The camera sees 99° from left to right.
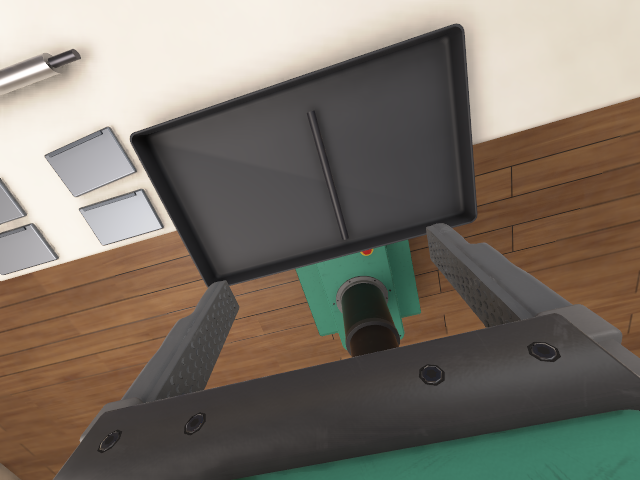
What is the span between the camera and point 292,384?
0.061m

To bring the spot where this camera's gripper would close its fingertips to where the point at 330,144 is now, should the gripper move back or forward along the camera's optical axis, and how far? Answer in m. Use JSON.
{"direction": "forward", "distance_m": 0.196}

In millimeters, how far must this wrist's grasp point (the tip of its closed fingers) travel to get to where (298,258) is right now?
255

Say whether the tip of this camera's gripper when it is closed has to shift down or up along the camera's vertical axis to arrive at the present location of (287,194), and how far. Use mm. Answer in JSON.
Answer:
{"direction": "up", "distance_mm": 78}

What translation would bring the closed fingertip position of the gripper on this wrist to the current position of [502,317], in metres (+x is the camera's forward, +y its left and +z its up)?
(-0.067, -0.053, -0.008)

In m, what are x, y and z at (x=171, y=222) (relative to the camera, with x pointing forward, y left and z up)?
(0.392, 0.212, 0.025)

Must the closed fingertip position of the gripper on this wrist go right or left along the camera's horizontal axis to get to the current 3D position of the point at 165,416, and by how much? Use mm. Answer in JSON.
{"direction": "left", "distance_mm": 39}

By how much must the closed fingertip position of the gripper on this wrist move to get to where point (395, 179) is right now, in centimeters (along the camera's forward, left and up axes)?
(21.3, -9.6, 9.7)

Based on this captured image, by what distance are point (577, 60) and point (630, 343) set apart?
189.9 cm

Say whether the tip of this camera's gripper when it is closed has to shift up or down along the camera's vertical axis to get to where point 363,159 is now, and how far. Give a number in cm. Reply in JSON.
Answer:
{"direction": "up", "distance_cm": 12.0}

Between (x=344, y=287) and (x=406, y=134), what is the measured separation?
739 millimetres

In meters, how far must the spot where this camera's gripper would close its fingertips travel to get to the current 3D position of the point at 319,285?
1.008

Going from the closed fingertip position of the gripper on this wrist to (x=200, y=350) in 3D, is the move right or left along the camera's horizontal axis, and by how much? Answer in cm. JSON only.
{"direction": "left", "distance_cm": 5.3}

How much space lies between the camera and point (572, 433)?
39mm

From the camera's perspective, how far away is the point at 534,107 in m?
0.335

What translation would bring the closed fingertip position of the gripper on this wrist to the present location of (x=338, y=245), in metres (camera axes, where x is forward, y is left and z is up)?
(0.249, -0.023, 0.008)

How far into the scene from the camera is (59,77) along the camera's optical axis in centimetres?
32.1

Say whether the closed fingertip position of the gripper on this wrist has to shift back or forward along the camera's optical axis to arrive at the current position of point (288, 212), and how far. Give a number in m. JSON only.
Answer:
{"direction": "forward", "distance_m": 0.230}

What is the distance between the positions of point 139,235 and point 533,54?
549 mm

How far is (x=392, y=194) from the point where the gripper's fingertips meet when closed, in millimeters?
253
